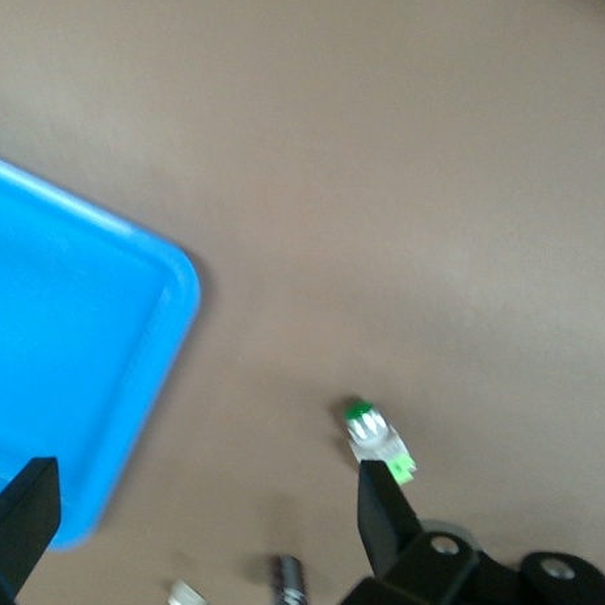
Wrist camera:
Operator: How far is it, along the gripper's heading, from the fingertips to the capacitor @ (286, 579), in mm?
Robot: 221mm
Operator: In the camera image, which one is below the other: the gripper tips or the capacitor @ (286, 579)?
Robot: the capacitor @ (286, 579)
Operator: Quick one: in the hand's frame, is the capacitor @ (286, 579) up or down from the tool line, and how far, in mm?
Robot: 183mm down
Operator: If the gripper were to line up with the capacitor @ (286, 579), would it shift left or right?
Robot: right
